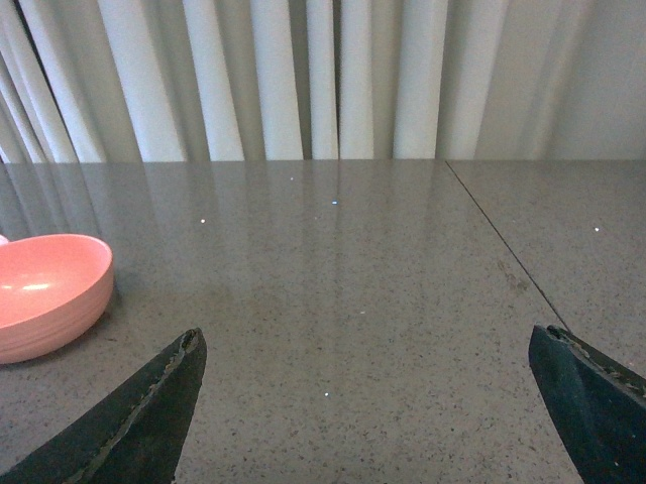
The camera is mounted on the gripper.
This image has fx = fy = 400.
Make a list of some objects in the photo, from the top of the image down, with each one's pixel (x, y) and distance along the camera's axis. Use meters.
white curtain: [82, 81]; 0.648 m
pink bowl: [54, 288]; 0.363 m

